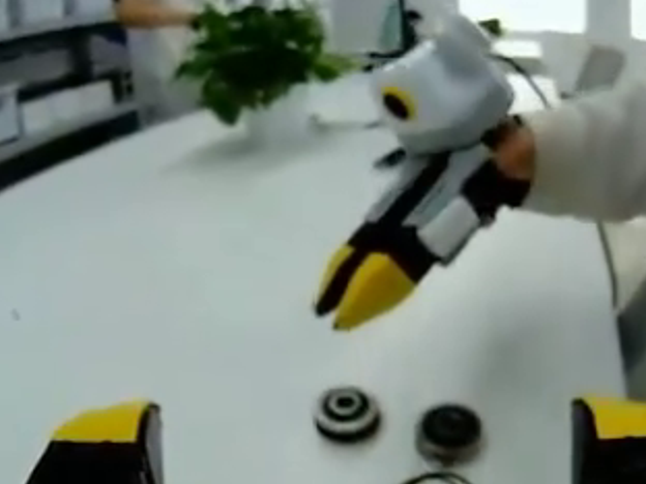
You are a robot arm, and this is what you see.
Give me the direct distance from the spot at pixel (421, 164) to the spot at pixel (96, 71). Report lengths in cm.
294.9
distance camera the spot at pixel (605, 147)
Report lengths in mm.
242
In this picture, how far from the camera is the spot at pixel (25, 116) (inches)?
76.2
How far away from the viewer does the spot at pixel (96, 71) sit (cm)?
252.1
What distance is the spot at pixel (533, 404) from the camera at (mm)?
271
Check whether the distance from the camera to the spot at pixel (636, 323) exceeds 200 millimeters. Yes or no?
yes
